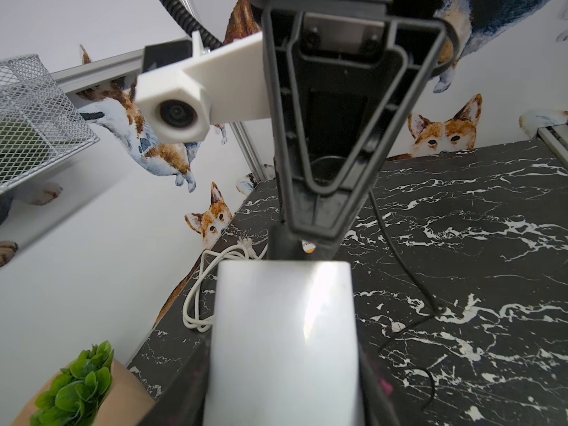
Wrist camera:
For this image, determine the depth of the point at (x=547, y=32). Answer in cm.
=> About 42.3cm.
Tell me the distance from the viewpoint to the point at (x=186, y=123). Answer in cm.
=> About 12.8cm.
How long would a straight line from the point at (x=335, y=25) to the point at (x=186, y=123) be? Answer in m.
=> About 0.087m.
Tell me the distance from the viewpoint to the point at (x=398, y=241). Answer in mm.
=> About 427mm.
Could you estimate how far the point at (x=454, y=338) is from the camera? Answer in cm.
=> About 29.0cm.
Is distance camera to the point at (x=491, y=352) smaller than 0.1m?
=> Nope.
